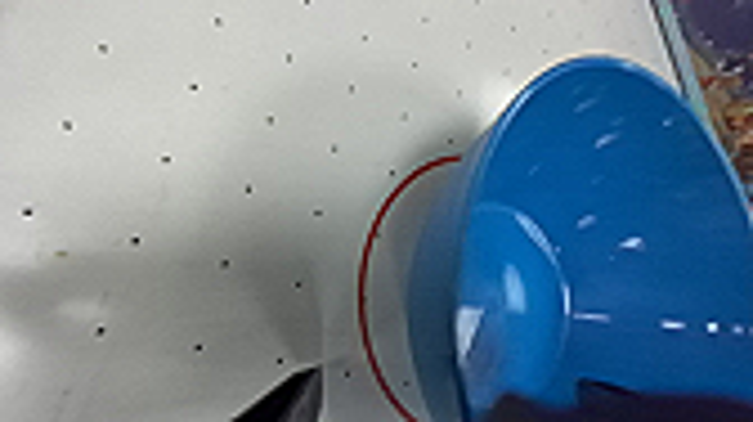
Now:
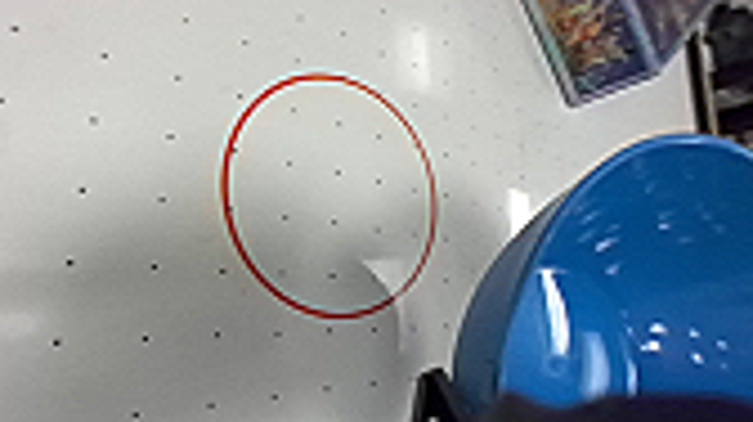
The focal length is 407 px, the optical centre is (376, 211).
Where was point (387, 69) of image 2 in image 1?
hidden
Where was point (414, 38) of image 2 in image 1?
hidden
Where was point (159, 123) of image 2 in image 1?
[310, 196]
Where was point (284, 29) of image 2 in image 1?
[447, 103]
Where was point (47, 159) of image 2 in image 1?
[196, 227]
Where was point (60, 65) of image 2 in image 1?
[229, 125]
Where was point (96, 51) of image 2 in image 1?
[265, 113]
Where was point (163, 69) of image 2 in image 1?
[324, 137]
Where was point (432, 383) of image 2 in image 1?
on the gripper
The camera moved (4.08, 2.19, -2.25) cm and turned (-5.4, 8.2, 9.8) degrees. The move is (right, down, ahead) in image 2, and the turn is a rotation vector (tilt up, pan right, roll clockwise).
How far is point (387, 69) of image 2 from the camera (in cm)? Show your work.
Match in image 1: hidden, so can't triangulate
Estimated depth ~ 23.4 cm
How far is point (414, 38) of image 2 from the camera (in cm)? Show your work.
Match in image 1: hidden, so can't triangulate
Estimated depth ~ 25.2 cm
